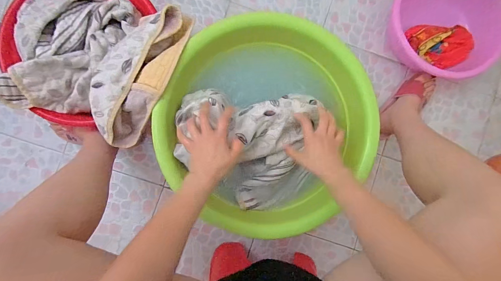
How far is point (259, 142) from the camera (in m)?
0.500
